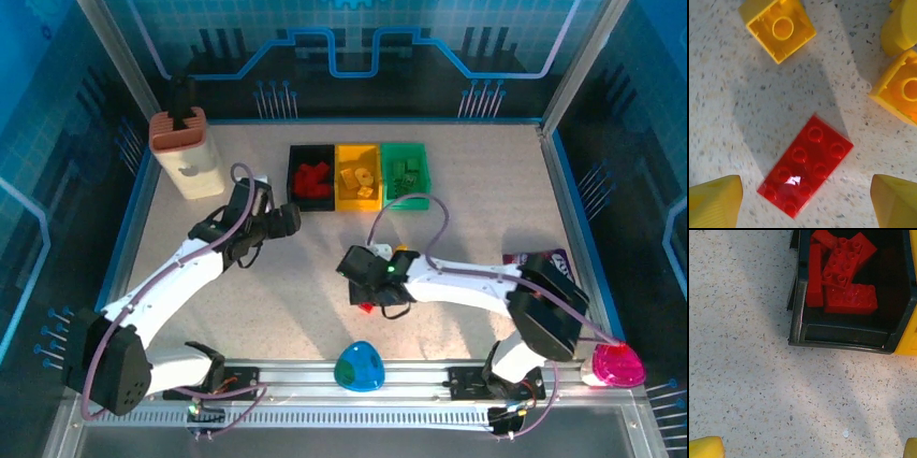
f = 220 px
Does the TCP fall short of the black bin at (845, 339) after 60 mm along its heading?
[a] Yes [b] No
a

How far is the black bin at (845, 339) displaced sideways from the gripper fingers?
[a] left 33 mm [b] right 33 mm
b

